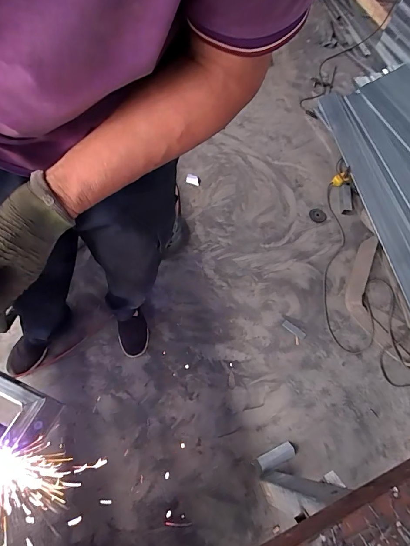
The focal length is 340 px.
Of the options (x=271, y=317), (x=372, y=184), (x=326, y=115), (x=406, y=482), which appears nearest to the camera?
(x=406, y=482)

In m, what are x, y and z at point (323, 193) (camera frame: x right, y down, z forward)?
(0.601, -0.405, 1.701)

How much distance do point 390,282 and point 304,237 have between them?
418 millimetres

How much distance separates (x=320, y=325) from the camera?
1.39 m

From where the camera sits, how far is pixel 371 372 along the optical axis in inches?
51.92

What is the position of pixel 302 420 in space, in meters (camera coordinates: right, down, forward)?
(0.354, 0.538, 1.222)

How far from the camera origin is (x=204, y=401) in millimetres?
1222

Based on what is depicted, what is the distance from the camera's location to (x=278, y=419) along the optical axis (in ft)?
3.96

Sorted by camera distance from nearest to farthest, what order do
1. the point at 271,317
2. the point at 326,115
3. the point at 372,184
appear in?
the point at 271,317
the point at 372,184
the point at 326,115

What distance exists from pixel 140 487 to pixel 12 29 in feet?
3.98

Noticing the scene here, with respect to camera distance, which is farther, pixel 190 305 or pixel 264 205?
pixel 264 205

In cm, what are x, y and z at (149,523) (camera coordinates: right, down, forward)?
(-17.3, 77.9, 104.4)

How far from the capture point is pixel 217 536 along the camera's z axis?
3.391ft

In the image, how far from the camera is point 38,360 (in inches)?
48.35

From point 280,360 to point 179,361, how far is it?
39.7 centimetres

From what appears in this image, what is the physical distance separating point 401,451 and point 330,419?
25.6 cm

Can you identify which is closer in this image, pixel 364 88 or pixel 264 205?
pixel 264 205

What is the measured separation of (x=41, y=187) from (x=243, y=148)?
5.252 feet

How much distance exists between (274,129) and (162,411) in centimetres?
153.7

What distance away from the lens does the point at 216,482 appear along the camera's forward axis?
1.11 meters

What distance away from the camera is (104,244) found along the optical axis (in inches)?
29.40

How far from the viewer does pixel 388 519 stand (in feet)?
1.82
